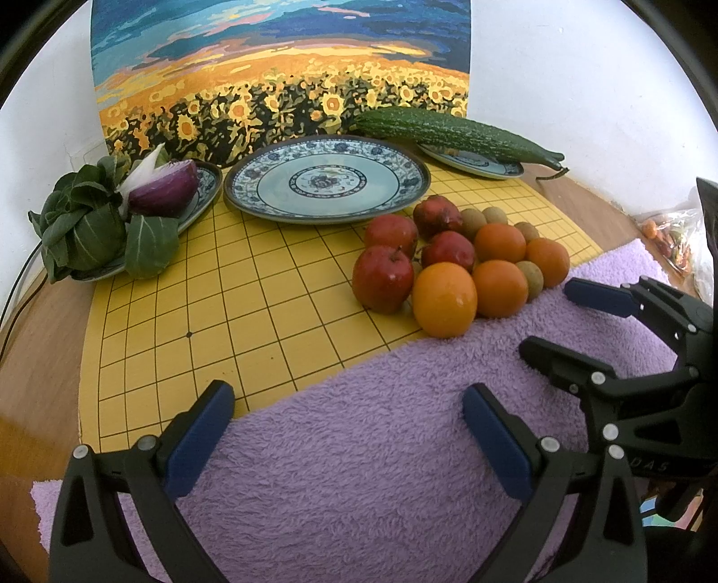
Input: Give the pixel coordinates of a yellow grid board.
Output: (x=224, y=291)
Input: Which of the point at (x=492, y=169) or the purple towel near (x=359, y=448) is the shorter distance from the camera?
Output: the purple towel near (x=359, y=448)
